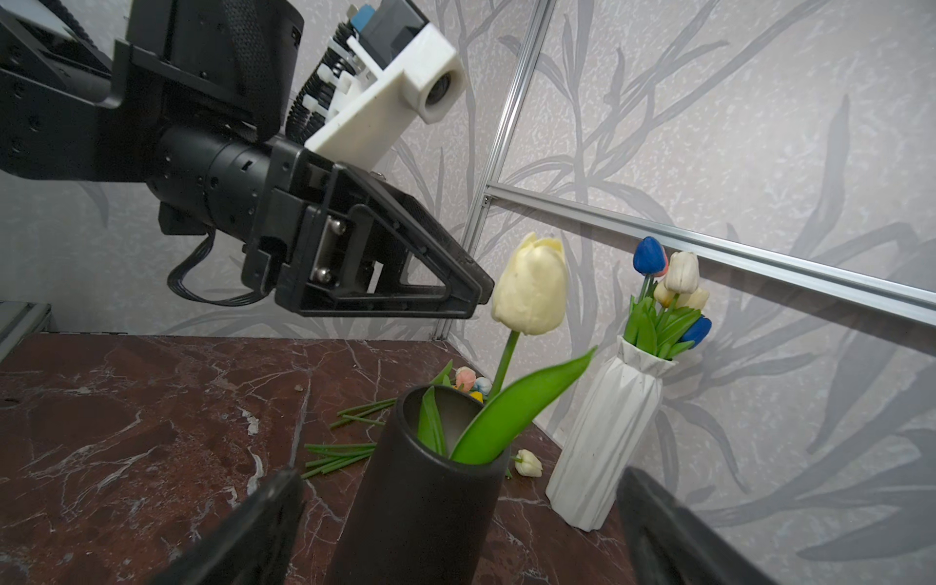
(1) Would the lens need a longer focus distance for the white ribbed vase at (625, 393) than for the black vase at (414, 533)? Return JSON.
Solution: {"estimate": "yes"}
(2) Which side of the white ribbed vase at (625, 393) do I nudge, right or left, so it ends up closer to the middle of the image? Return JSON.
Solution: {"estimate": "right"}
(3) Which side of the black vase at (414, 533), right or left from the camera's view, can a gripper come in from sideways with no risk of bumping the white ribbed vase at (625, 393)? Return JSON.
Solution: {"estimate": "left"}
